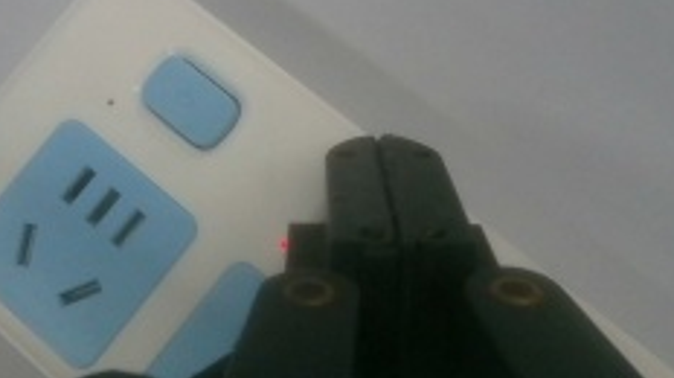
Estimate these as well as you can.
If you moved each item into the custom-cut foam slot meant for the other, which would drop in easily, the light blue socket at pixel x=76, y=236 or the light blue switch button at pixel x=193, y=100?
the light blue switch button

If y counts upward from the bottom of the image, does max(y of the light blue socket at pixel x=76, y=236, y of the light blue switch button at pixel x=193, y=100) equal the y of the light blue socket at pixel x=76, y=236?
no

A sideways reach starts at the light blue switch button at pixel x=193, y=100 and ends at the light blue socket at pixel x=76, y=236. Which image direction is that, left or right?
left

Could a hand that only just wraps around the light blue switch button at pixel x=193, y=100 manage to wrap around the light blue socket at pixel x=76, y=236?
no

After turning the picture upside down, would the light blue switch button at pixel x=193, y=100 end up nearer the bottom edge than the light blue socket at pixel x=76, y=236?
yes

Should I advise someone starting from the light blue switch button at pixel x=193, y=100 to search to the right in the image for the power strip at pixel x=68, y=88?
no

